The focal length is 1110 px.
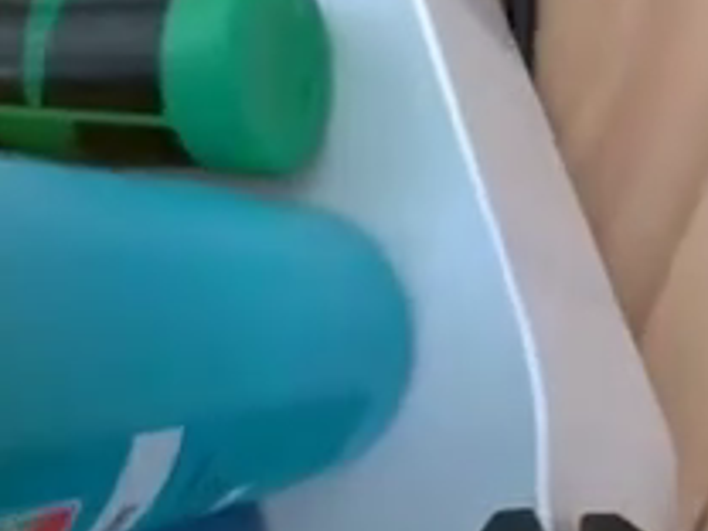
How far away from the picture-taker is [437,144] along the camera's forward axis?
180 mm

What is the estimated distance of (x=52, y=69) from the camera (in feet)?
0.587

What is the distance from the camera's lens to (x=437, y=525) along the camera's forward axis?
0.178 meters

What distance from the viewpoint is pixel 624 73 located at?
0.184 meters

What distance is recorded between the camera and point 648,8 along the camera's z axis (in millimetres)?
182

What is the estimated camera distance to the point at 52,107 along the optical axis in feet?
0.593

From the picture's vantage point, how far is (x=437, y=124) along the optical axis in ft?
0.590

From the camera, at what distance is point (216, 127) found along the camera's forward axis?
171 mm
